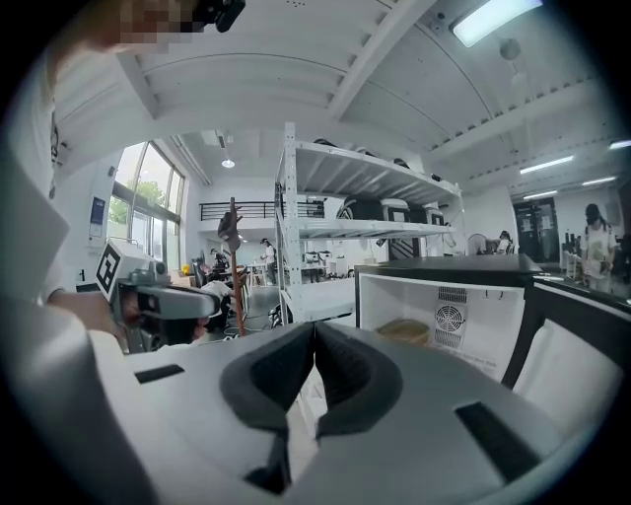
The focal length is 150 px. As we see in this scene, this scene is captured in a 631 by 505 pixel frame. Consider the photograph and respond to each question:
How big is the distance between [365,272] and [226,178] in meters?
7.323

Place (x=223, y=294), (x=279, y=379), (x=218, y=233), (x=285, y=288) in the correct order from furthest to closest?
(x=223, y=294)
(x=285, y=288)
(x=218, y=233)
(x=279, y=379)

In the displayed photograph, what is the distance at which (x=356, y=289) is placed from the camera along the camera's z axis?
17.29 inches

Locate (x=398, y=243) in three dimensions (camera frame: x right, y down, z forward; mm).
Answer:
(2855, -230, 4655)

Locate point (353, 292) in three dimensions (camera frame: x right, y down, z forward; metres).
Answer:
(0.246, 0.270, 0.907)

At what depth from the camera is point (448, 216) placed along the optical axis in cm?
356.0

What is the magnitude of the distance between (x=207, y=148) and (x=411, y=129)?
5.658 meters

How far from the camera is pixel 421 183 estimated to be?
107.7cm

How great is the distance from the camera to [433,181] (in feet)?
3.460

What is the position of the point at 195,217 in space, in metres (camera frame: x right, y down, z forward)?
(-4.849, -1.323, 5.058)

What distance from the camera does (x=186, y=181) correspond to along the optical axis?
4415 millimetres

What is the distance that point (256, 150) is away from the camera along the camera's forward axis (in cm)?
434.3

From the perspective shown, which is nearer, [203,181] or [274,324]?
[274,324]

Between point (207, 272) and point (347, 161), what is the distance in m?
2.932

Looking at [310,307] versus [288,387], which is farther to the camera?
[310,307]

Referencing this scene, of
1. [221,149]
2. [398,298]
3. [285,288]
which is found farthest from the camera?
[221,149]

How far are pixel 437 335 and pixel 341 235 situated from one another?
1040 mm

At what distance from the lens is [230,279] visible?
8.458ft

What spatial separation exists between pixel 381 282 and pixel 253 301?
3.369m

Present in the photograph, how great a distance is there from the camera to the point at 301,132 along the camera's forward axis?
1387mm

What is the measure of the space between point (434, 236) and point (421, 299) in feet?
5.986

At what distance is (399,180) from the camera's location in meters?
1.073

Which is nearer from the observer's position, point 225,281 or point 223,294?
point 223,294
